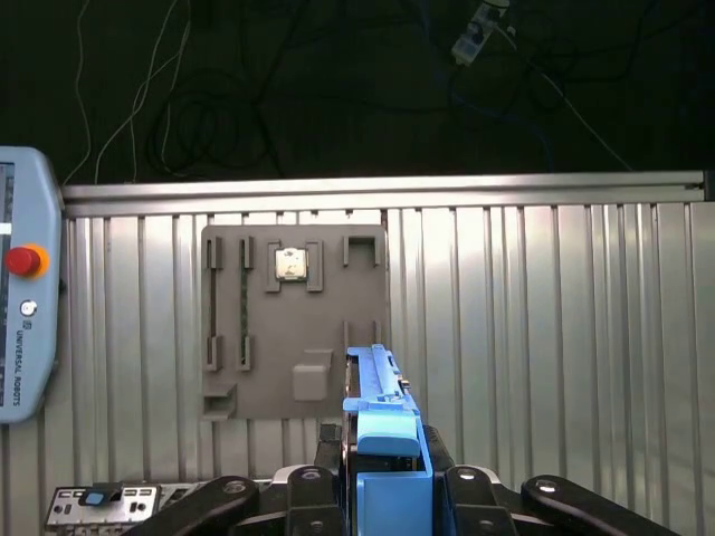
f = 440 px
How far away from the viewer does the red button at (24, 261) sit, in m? roughly 0.444 m
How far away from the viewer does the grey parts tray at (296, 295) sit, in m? roughly 0.493 m
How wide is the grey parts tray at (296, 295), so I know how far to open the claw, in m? roughly 0.203 m
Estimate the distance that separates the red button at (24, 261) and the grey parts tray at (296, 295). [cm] roughly 27.8 cm
